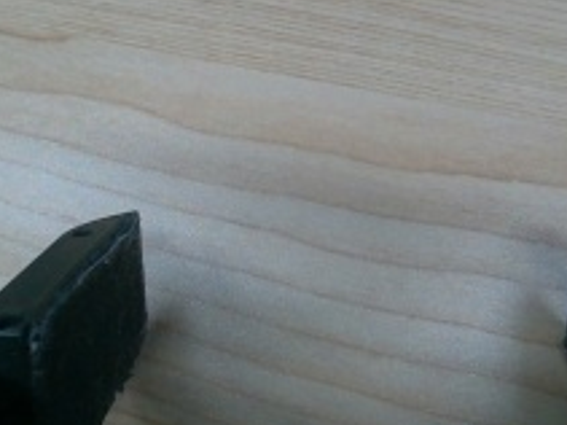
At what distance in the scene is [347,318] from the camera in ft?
0.35

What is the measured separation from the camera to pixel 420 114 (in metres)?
0.13

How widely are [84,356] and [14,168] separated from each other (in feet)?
0.23

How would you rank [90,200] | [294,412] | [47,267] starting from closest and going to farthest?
[47,267] → [294,412] → [90,200]

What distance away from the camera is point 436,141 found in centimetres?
12.4

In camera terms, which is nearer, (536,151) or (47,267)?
(47,267)

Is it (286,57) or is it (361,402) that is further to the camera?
(286,57)

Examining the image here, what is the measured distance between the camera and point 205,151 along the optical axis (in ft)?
0.41

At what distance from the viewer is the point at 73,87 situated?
134mm

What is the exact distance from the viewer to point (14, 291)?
65 millimetres

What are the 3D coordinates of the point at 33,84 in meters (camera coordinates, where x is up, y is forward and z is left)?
(0.029, 0.135, 0.057)

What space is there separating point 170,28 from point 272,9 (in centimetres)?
2.5

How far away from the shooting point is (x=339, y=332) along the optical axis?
0.347 feet

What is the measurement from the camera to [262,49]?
138 millimetres

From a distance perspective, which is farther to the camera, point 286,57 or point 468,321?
point 286,57

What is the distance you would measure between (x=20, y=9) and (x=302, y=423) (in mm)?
120

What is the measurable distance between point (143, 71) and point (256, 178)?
0.04 m

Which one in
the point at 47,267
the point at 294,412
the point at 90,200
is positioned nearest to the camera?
the point at 47,267

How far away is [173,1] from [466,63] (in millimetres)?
73

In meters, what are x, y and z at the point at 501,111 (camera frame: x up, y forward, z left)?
(0.022, 0.127, -0.048)

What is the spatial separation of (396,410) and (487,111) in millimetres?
68

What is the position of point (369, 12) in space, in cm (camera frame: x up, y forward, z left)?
(4.9, 14.3, -2.1)

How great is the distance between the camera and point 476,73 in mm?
133
